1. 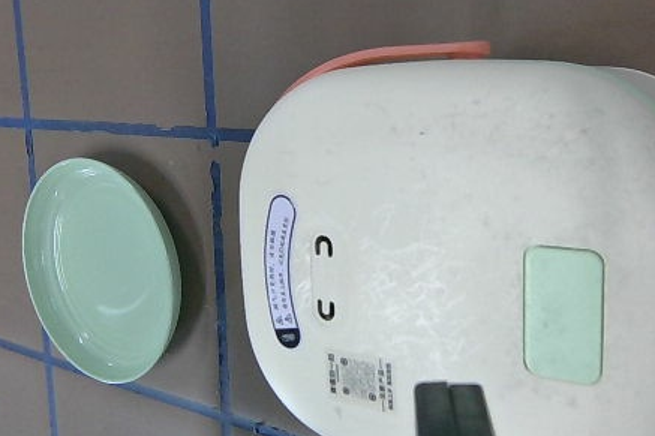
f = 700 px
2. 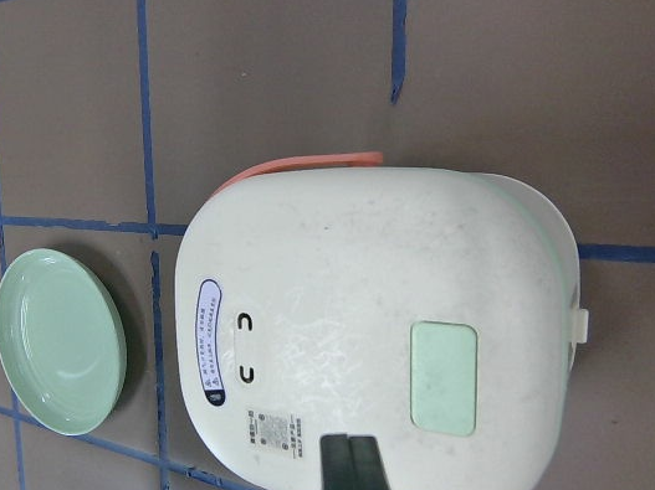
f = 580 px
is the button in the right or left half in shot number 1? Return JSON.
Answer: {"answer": "right"}
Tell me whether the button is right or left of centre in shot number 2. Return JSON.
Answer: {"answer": "right"}
